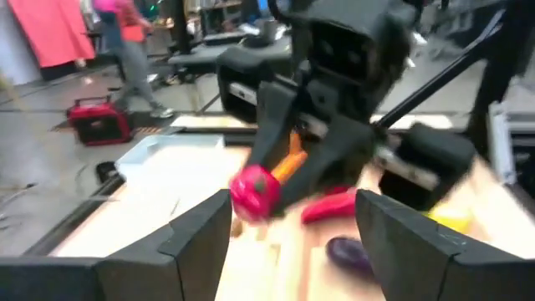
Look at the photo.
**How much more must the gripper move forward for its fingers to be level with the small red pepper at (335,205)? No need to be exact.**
About 27cm.

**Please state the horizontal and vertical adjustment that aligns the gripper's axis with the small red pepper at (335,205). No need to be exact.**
Right 9cm, then down 16cm.

